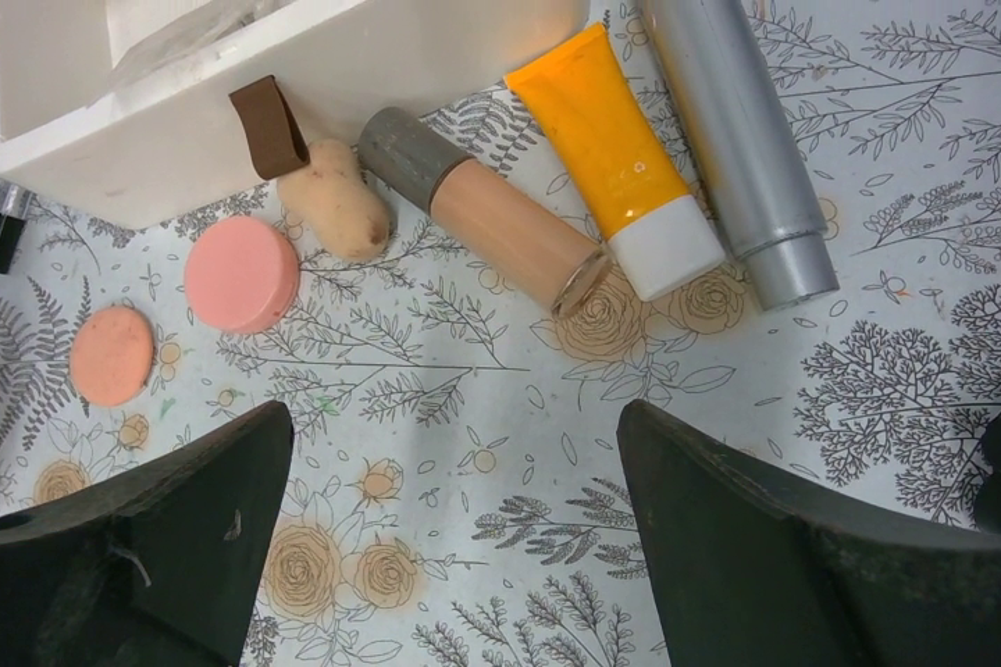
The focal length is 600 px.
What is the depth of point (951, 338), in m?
0.204
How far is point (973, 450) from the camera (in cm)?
19.8
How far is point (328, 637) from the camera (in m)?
0.256
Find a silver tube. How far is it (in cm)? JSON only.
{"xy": [738, 138], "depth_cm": 20.9}
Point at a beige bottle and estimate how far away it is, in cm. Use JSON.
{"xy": [495, 229], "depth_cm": 23.2}
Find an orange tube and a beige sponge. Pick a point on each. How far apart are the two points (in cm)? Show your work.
Orange tube: pixel (612, 138), depth ~ 23.2 cm
Beige sponge: pixel (335, 202), depth ~ 25.0 cm
Gap across the image ~ 11.2 cm
Depth gap = 25.0 - 23.2 = 1.8 cm
Total distance = sqrt(gap across the image**2 + depth gap**2) = sqrt(11.2**2 + 1.8**2) = 11.3 cm
